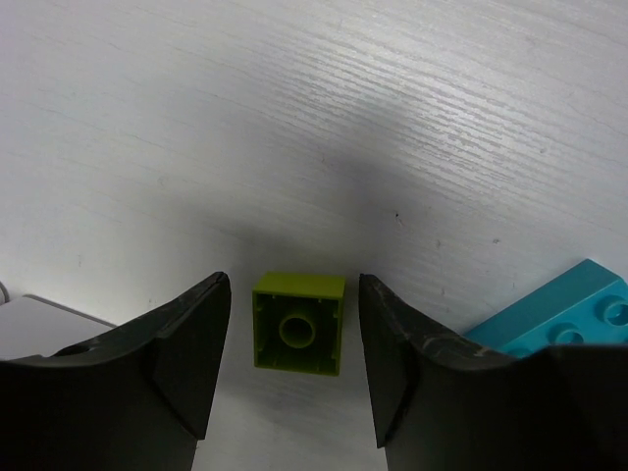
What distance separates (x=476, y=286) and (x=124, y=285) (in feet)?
0.48

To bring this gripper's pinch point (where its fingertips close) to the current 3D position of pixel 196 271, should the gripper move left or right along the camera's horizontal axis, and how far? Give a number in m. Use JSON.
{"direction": "left", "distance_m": 0.041}

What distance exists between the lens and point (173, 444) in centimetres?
8.1

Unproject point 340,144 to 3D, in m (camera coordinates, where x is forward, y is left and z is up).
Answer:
(0.139, -0.012, 0.034)

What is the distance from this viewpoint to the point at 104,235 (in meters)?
0.17

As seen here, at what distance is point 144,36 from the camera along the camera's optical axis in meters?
0.14

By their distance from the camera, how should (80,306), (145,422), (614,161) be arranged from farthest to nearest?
(80,306), (614,161), (145,422)

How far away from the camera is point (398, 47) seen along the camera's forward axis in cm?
12.8

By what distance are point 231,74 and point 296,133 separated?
3.2cm

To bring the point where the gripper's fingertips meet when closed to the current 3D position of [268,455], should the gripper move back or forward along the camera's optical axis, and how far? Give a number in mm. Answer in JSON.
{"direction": "forward", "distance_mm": 32}

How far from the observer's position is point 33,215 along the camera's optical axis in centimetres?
16.8

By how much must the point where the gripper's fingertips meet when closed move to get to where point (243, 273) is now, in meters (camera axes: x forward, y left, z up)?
(0.009, 0.021, 0.003)

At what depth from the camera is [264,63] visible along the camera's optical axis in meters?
0.14

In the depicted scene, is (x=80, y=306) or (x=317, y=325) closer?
(x=317, y=325)

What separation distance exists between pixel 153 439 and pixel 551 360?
0.07m

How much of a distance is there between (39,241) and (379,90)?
6.26 inches

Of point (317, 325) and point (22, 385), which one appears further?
point (317, 325)

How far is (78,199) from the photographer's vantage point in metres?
0.16

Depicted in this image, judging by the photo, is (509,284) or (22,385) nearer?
(22,385)

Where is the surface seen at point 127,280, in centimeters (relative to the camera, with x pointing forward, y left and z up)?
(16.9, 7.9, -1.8)

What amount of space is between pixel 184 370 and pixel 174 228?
3.20 inches

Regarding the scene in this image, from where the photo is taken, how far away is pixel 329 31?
130mm

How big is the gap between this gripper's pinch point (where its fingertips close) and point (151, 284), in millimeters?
65

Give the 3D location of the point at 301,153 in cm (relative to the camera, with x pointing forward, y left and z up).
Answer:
(14.3, 0.2, 3.2)

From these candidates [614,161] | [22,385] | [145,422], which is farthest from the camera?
[614,161]

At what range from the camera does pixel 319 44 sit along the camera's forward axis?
13.2 centimetres

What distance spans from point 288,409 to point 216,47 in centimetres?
15.2
